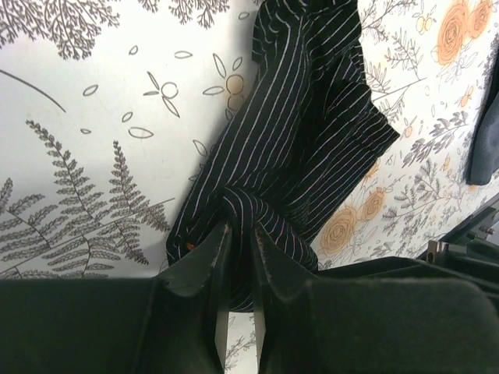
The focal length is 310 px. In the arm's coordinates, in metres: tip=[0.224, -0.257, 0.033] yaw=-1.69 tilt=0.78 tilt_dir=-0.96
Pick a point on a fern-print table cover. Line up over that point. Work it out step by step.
Fern-print table cover: pixel (122, 91)
Spot straight below the gripper: (221, 213)
Gap right in the picture ≈ -0.042 m
Gap up in the picture ≈ 0.064 m
Picture right, in the arm's axes = (cos(yaw), sin(yaw)) = (cos(-1.69), sin(-1.69)) = (-0.119, -0.993)
Picture up, in the arm's axes = (-sin(yaw), cos(yaw)) = (0.993, -0.119)
Move = gap right × picture right + gap up × picture up = -0.042 × (-0.119, -0.993) + 0.064 × (0.993, -0.119) = (0.069, 0.034) m
New position = tip + move = (0.224, -0.257) + (0.069, 0.034) = (0.293, -0.223) m
Distance to move = √(0.069² + 0.034²) = 0.077 m
Lined up before moving (within 0.02 m)? 0.077 ≥ 0.02, so no
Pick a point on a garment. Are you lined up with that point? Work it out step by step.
Garment: pixel (309, 132)
Spot straight below the gripper: (221, 213)
Gap right in the picture ≈ 0.043 m
Gap up in the picture ≈ 0.040 m
Picture right, in the arm's axes = (cos(yaw), sin(yaw)) = (cos(-1.69), sin(-1.69)) = (-0.119, -0.993)
Picture up, in the arm's axes = (-sin(yaw), cos(yaw)) = (0.993, -0.119)
Move = gap right × picture right + gap up × picture up = 0.043 × (-0.119, -0.993) + 0.040 × (0.993, -0.119) = (0.035, -0.047) m
New position = tip + move = (0.224, -0.257) + (0.035, -0.047) = (0.259, -0.304) m
Distance to move = √(0.035² + (-0.047)²) = 0.059 m
Lined up (within 0.02 m)? 0.059 ≥ 0.02, so no
